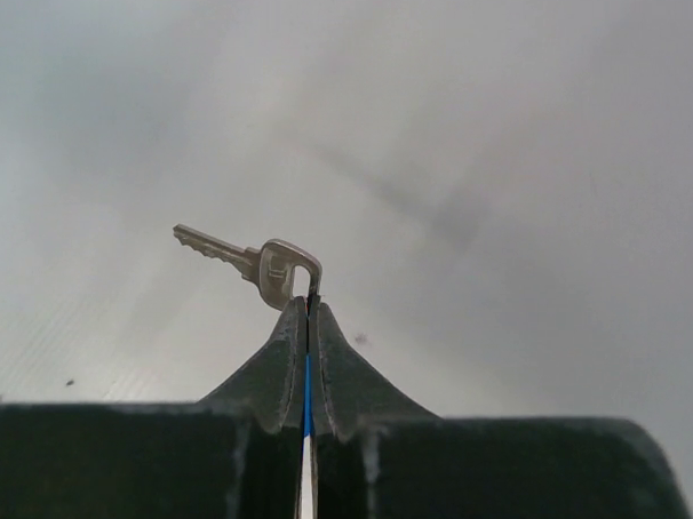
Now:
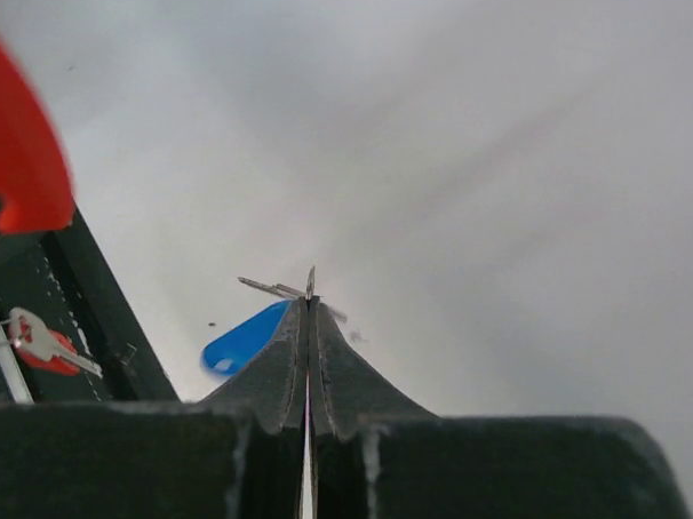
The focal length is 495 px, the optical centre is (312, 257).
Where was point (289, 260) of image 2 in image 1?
[131, 284]
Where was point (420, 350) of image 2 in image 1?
hidden
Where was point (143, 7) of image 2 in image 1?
out of view
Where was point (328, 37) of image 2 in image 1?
[103, 12]
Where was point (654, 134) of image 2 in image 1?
[484, 6]
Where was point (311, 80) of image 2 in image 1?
[98, 70]
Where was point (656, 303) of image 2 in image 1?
[531, 199]
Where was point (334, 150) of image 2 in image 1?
[144, 143]
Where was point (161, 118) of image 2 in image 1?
out of view
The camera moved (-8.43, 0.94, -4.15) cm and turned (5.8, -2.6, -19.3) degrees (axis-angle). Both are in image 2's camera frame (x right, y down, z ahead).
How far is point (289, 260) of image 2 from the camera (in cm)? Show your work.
Same point in image 1: (131, 284)
Lens distortion: small
Without the rotation = (131, 284) rotated by (-5.8, 2.6, 19.3) degrees = (148, 276)
Shift in x = 148 - 289 = -141 px
Pixels from centre = 148 - 312 = -164 px
Depth = (focal length × move right - pixels from centre × move ahead) / shift = (495 × (-8.43) - (-164) × (-4.15)) / (-141) = (-4172.85 - 680.6) / (-141) = -4853.45 / (-141) = 34.4 cm
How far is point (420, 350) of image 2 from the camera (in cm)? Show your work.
Same point in image 1: hidden, so can't triangulate
Estimated depth ≈ 31.3 cm
